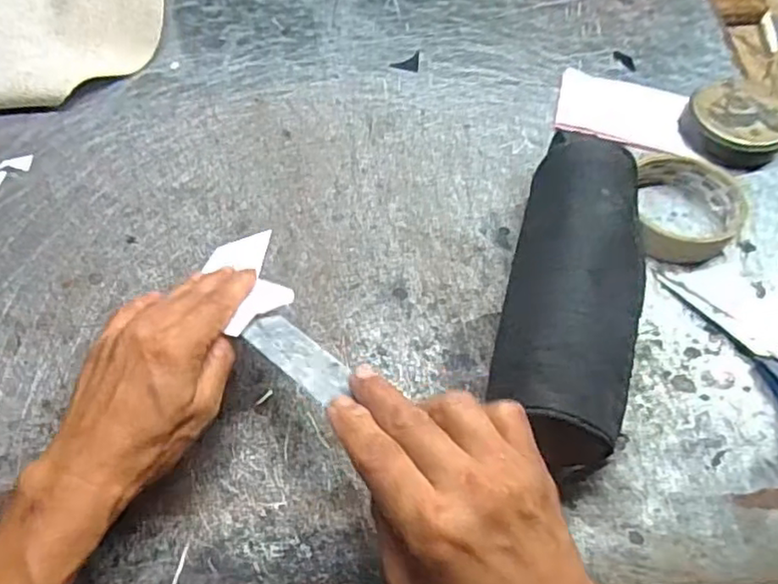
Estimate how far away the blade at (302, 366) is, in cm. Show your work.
Endpoints: (254, 319), (346, 394)
Physical span ≈ 6.5 cm
Span in pixels = √((346 - 254)² + (394 - 319)²) = 119 px
Focal length ≈ 630 px
Depth = focal length × physical span / span in pixels = 630 × 6.5 / 119 = 34.4 cm
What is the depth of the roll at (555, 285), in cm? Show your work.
Endpoints: (619, 143), (553, 476)
Physical span ≈ 21.2 cm
Span in pixels = √((619 - 553)² + (476 - 143)²) = 339 px
Depth = focal length × physical span / span in pixels = 630 × 21.2 / 339 = 39.4 cm
